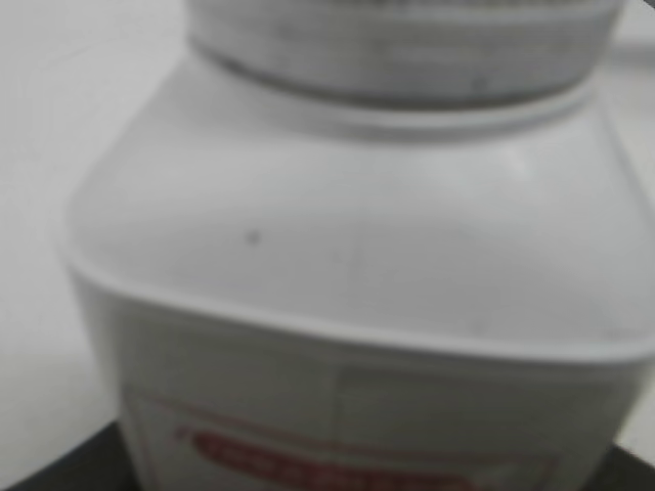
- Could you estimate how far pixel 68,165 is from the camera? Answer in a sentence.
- Pixel 68,165 appears at a camera distance of 21.3 centimeters.
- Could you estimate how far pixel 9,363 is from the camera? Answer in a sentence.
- Pixel 9,363 appears at a camera distance of 14.6 centimeters.
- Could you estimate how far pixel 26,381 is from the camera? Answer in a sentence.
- Pixel 26,381 appears at a camera distance of 14.3 centimeters.
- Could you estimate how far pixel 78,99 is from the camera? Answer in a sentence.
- Pixel 78,99 appears at a camera distance of 24.8 centimeters.
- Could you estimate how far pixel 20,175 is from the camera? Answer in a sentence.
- Pixel 20,175 appears at a camera distance of 20.4 centimeters.
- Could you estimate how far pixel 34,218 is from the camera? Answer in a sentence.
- Pixel 34,218 appears at a camera distance of 18.8 centimeters.
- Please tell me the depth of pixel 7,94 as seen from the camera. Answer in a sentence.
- From the look of it, pixel 7,94 is 24.5 centimeters from the camera.
